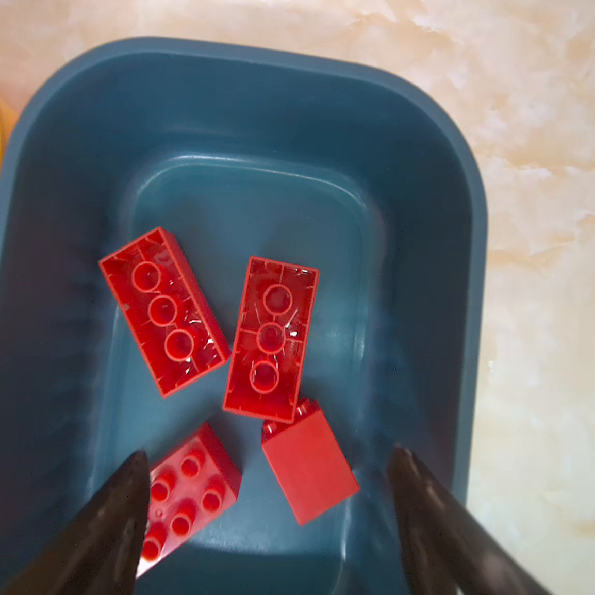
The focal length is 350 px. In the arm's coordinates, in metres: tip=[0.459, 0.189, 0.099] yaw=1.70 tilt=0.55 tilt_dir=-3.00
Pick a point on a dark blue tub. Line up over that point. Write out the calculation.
Dark blue tub: pixel (287, 158)
Going straight down, the gripper lands at: (268, 407)
Gap right in the image ≈ 0.009 m
Gap up in the image ≈ 0.110 m
Image right, in the arm's axes = (cos(yaw), sin(yaw)) = (cos(1.70), sin(1.70)) = (-0.129, 0.992)
Image up, in the arm's axes = (-sin(yaw), cos(yaw)) = (-0.992, -0.129)
Move = gap right * image right + gap up * image up = 0.009 * (-0.129, 0.992) + 0.110 * (-0.992, -0.129) = (-0.110, -0.005) m
Goal = tip + move = (0.459, 0.189) + (-0.110, -0.005) = (0.349, 0.184) m
Distance to move = sqrt((-0.110)^2 + (-0.005)^2) = 0.110 m
Lined up to begin with (within 0.02 m)? 0.110 >= 0.02, so no
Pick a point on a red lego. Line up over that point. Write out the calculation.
Red lego: pixel (160, 299)
Going straight down, the gripper lands at: (268, 407)
Gap right in the image ≈ -0.049 m
Gap up in the image ≈ 0.044 m
Image right, in the arm's axes = (cos(yaw), sin(yaw)) = (cos(1.70), sin(1.70)) = (-0.129, 0.992)
Image up, in the arm's axes = (-sin(yaw), cos(yaw)) = (-0.992, -0.129)
Move = gap right * image right + gap up * image up = -0.049 * (-0.129, 0.992) + 0.044 * (-0.992, -0.129) = (-0.037, -0.054) m
Goal = tip + move = (0.459, 0.189) + (-0.037, -0.054) = (0.422, 0.135) m
Distance to move = sqrt((-0.037)^2 + (-0.054)^2) = 0.065 m
Lined up to begin with (within 0.02 m)? 0.065 >= 0.02, so no
